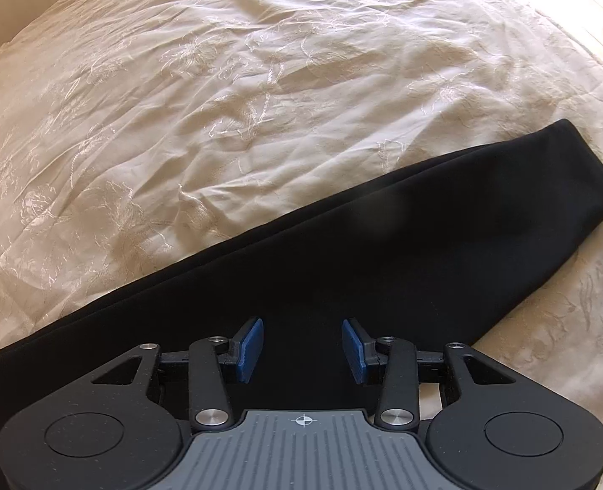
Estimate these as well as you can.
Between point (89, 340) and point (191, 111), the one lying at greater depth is point (191, 111).
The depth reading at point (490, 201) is 172 millimetres.
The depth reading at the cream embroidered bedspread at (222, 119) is 232 millimetres.
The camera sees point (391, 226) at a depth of 174 millimetres.
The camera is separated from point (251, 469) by 45 millimetres.
